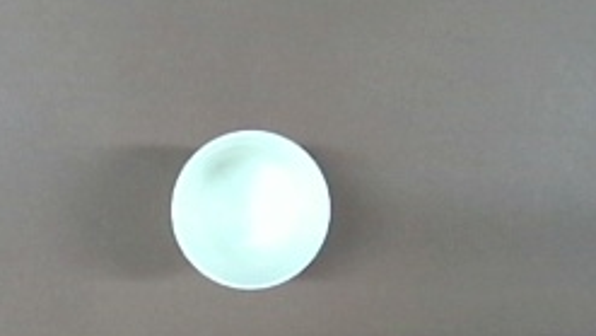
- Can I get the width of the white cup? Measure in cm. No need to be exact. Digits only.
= 8
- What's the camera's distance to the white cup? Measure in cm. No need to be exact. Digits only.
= 47
